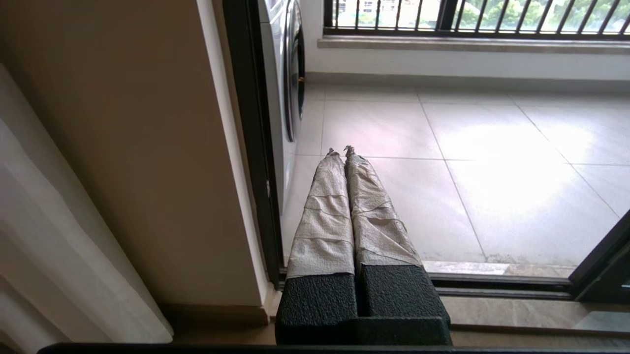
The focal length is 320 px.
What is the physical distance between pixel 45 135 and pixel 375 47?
2242 millimetres

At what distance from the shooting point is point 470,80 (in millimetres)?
2531

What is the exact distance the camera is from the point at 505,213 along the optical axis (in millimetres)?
1417

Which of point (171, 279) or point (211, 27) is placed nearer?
point (211, 27)

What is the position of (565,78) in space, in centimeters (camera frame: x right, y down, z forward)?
(196.6, -80.4, 248.1)

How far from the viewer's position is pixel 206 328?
102.0cm

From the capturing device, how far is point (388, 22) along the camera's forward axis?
2433 millimetres

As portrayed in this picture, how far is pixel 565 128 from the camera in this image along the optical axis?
2.003 metres

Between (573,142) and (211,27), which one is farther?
(573,142)

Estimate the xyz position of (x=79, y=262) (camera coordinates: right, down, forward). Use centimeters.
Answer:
(-48.5, 17.0, 65.4)

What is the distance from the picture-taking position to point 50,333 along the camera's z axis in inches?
26.98

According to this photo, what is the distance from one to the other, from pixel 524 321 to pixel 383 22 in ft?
7.214

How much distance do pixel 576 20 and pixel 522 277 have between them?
7.698 feet

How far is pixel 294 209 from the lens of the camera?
1.478 meters

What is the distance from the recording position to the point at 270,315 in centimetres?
101.9

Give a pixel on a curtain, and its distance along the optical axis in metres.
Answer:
(59, 245), 0.609 metres

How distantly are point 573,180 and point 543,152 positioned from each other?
0.254 metres

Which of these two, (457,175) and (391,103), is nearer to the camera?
(457,175)
